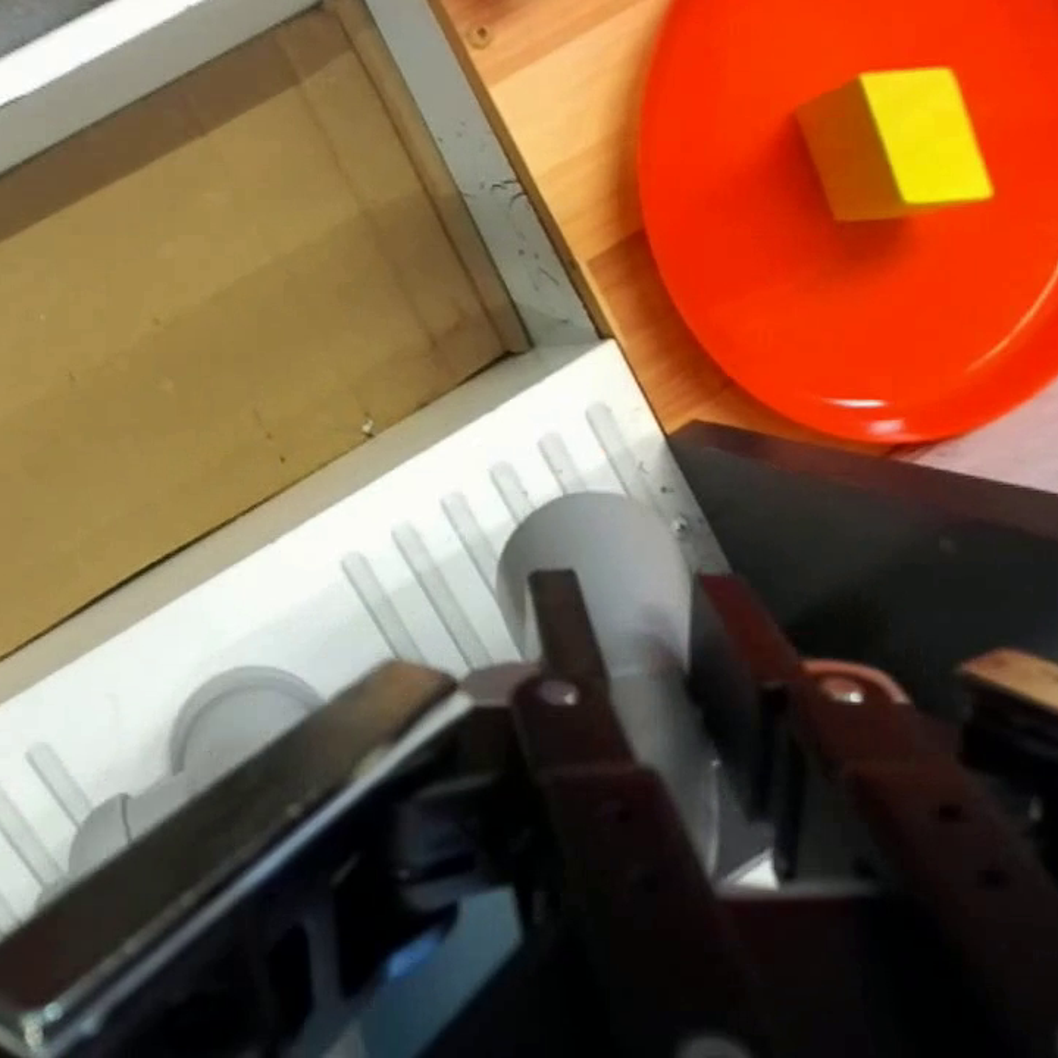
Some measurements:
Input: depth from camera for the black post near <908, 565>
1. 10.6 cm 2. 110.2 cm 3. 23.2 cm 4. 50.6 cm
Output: 3. 23.2 cm
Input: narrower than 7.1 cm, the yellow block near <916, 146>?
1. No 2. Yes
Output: 2. Yes
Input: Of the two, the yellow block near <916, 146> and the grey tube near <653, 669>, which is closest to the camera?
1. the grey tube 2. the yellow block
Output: 1. the grey tube
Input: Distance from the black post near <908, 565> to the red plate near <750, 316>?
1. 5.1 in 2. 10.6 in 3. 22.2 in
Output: 1. 5.1 in
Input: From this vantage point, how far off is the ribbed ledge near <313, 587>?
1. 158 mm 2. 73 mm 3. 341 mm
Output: 3. 341 mm
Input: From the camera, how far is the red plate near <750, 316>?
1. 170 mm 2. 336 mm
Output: 2. 336 mm
